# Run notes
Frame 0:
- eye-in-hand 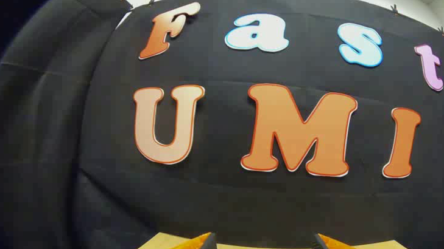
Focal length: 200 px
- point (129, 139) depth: 80.7 cm.
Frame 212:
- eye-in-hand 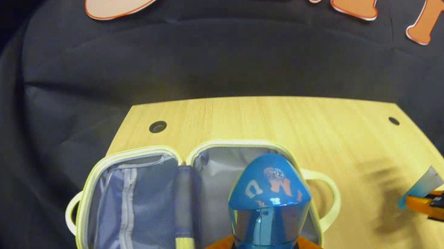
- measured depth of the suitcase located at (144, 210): 31.8 cm.
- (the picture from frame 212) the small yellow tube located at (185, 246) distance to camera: 23.2 cm.
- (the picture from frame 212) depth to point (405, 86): 54.9 cm.
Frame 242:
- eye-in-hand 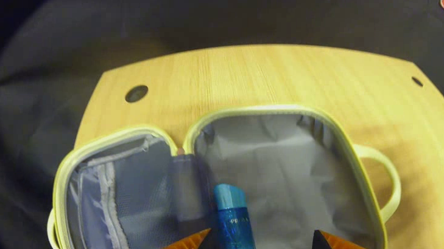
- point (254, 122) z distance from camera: 28.0 cm.
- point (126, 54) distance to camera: 42.3 cm.
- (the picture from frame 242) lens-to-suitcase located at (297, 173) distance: 25.5 cm.
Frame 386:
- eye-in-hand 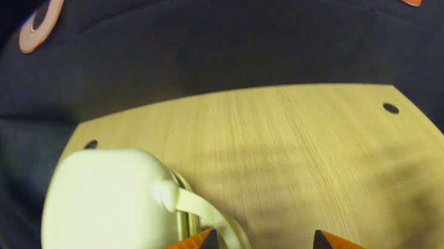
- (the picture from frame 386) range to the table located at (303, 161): 34.1 cm.
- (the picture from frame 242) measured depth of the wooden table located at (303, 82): 39.6 cm.
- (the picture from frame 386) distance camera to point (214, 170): 36.4 cm.
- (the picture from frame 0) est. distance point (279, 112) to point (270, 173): 25.2 cm.
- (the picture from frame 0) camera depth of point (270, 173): 66.5 cm.
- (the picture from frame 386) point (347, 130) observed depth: 38.1 cm.
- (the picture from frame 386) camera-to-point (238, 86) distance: 46.0 cm.
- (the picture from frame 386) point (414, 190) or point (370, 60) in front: Point (414, 190).
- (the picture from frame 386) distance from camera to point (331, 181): 28.9 cm.
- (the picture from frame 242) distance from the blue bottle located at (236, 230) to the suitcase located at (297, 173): 13.2 cm.
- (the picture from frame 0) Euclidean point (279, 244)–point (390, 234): 56.1 cm.
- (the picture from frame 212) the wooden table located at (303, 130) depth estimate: 51.6 cm.
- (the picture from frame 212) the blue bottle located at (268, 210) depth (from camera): 7.1 cm.
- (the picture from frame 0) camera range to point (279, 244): 62.9 cm.
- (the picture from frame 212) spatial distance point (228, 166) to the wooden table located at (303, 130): 25.6 cm.
